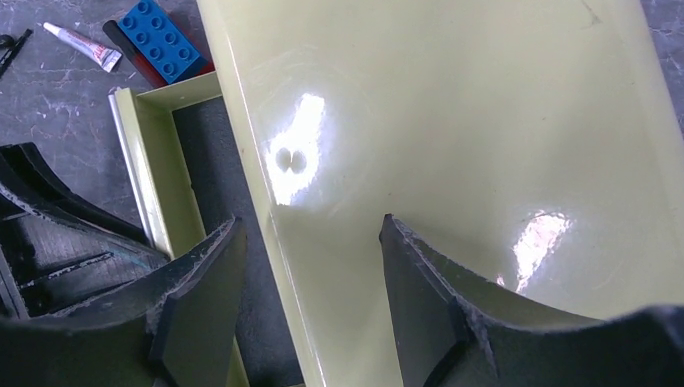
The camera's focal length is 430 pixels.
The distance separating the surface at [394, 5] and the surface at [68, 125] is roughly 12.7 in.
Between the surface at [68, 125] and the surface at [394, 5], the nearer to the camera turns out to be the surface at [394, 5].
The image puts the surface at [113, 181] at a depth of 14.0 in.
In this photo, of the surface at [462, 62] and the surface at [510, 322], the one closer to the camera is the surface at [510, 322].
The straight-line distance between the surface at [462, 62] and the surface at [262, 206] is 3.6 in.
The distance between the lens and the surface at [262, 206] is 6.6 in.
